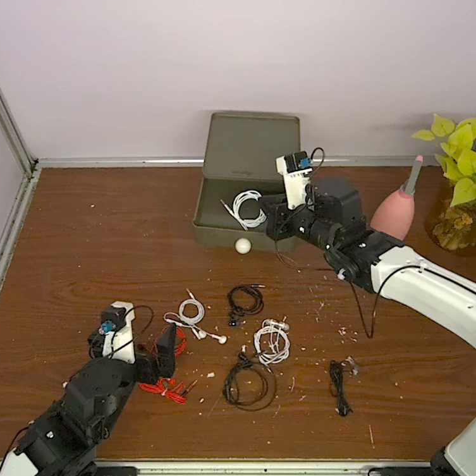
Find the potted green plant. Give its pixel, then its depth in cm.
(468, 215), 96.2 cm
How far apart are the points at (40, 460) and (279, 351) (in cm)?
46.8
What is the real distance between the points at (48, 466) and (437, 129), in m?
0.92
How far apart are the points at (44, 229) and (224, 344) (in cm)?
52.6
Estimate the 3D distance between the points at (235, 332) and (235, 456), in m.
0.23
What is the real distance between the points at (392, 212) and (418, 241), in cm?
12.0
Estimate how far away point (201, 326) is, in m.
0.94
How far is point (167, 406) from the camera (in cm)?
84.4
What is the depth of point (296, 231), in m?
0.76
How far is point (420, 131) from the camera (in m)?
0.95
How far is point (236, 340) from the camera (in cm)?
92.1
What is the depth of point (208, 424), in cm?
82.6
